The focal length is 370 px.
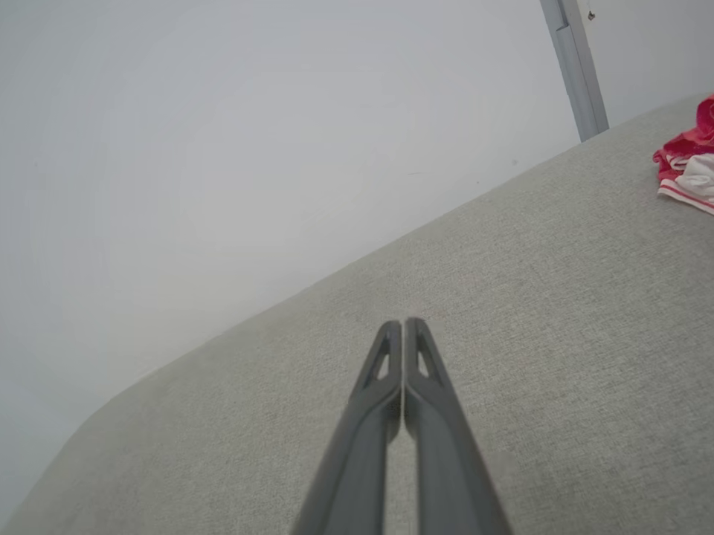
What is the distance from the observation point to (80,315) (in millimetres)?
765

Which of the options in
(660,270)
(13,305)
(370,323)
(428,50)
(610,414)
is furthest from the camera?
(13,305)

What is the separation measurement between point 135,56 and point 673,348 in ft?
2.240

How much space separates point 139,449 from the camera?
39.2cm

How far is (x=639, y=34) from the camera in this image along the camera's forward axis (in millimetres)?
524

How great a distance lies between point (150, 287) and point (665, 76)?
961mm

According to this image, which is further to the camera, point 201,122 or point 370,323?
point 201,122

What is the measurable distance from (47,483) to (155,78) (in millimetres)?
572

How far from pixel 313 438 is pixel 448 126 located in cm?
48.9

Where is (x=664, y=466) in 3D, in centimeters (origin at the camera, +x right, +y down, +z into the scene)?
(12.5, 8.1, 12.8)

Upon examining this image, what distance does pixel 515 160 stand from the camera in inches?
22.71

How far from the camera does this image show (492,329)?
0.763ft

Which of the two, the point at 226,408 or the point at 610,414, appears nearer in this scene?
the point at 610,414

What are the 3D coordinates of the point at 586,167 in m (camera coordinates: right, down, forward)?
(0.219, -0.097, 0.336)

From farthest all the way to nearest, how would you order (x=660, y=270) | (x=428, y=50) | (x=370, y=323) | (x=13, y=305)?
(x=13, y=305), (x=428, y=50), (x=370, y=323), (x=660, y=270)

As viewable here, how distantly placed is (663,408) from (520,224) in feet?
0.650

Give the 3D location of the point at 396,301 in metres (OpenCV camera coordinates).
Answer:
(0.036, 0.030, 0.326)

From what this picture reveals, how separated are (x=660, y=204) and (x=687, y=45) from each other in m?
0.512

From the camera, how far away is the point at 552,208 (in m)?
0.309

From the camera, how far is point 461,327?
0.821 ft

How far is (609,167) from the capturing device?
0.315m

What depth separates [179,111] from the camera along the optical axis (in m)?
0.580

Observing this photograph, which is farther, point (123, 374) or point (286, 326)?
point (123, 374)
